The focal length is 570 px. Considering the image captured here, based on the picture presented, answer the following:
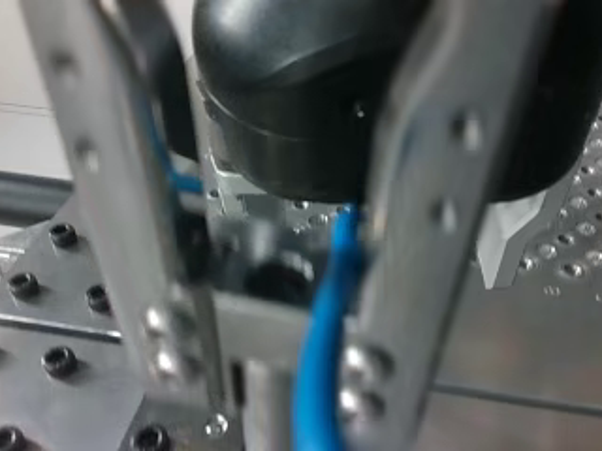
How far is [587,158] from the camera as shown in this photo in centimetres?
30.0

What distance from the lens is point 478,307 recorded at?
217 millimetres

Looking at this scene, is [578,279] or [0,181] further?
[0,181]

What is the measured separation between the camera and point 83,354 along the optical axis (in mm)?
199

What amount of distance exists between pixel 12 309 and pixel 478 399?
168 millimetres

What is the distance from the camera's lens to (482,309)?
217 mm

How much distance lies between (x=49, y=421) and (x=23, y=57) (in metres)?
1.629

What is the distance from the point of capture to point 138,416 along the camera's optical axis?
0.179 metres

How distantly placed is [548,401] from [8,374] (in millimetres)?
178

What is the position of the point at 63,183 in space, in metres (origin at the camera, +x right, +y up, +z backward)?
(-0.128, 0.023, -0.321)

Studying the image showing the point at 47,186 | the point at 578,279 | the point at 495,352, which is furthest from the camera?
the point at 47,186

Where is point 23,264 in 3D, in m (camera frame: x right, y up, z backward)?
(-0.108, -0.015, -0.232)

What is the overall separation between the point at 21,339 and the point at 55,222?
0.063m

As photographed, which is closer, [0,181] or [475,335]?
[475,335]

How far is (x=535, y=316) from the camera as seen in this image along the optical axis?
214mm

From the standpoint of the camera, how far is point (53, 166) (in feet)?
4.914

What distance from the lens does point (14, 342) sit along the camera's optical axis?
203 mm

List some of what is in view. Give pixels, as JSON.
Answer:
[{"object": "blue cable", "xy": [328, 311]}]
